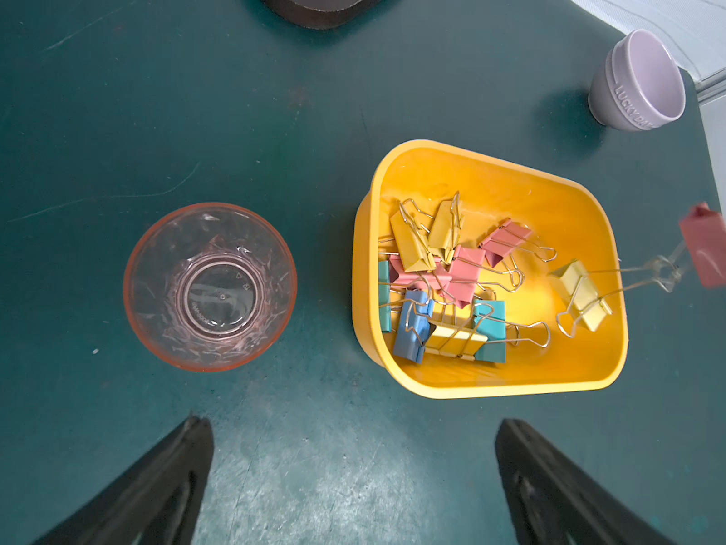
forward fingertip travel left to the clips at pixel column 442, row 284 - 0.162 m
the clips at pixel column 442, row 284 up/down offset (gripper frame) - Down: 0.044 m
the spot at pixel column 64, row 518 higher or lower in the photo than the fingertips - Lower
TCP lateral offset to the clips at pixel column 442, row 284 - Right: 0.075 m
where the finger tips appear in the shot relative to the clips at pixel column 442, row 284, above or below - Below
